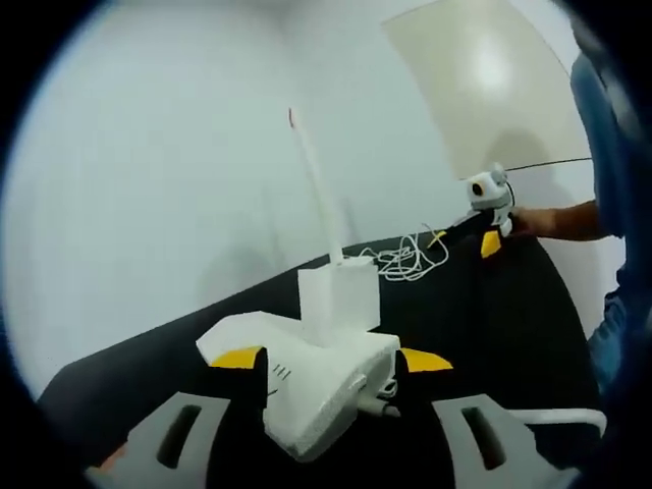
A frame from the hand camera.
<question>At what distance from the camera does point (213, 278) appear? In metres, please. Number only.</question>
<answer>0.539</answer>
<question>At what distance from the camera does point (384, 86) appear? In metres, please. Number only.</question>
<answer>0.631</answer>
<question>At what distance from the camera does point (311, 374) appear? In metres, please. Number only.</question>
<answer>0.116</answer>
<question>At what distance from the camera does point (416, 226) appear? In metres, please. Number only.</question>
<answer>0.757</answer>
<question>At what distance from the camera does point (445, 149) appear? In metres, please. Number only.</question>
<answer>0.595</answer>
